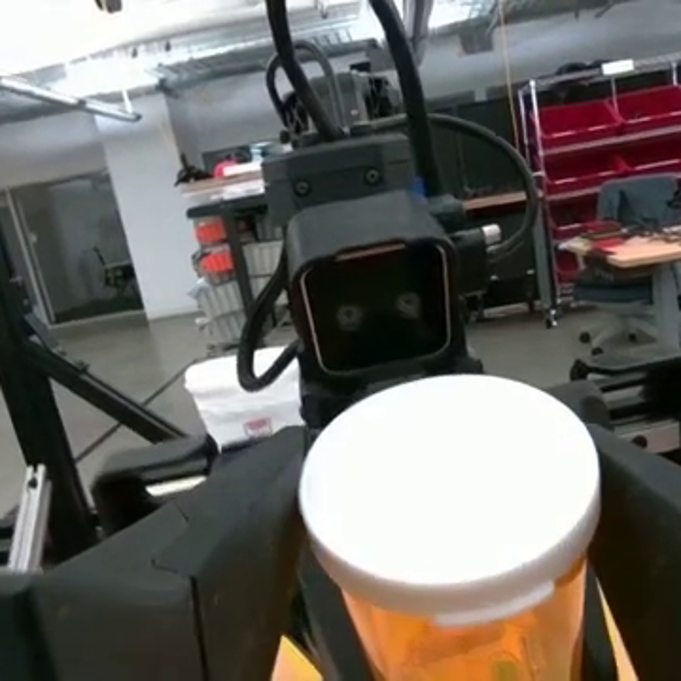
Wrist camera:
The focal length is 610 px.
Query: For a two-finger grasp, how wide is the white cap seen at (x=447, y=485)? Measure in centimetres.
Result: Approximately 4.2 centimetres.
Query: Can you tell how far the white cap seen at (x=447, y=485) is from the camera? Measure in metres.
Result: Somewhere near 0.087 metres.
